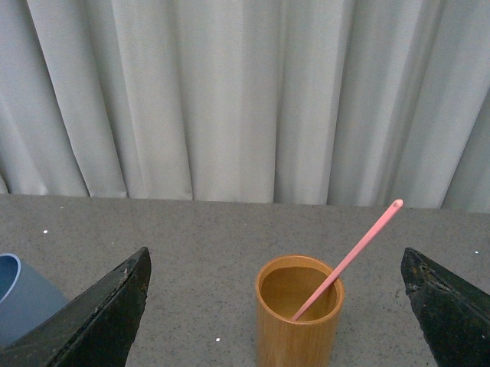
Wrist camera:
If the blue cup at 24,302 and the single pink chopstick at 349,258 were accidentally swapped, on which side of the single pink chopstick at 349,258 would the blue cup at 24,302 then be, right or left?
right
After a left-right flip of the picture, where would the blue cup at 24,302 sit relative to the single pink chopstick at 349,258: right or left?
right
